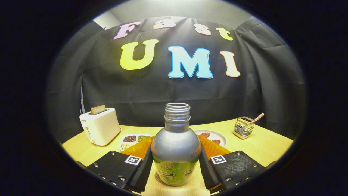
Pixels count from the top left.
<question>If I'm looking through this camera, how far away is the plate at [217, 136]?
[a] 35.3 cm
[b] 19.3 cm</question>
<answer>[a] 35.3 cm</answer>
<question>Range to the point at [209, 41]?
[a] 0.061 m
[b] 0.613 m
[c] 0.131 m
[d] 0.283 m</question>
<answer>[b] 0.613 m</answer>
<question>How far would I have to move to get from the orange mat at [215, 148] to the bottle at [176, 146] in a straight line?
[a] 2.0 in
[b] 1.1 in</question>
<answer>[a] 2.0 in</answer>
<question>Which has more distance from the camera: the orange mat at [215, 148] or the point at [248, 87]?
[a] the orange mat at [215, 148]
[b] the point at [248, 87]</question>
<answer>[b] the point at [248, 87]</answer>
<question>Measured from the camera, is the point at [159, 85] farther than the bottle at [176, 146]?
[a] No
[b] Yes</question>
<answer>[b] Yes</answer>
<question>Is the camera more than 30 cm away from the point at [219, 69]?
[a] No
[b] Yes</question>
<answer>[b] Yes</answer>
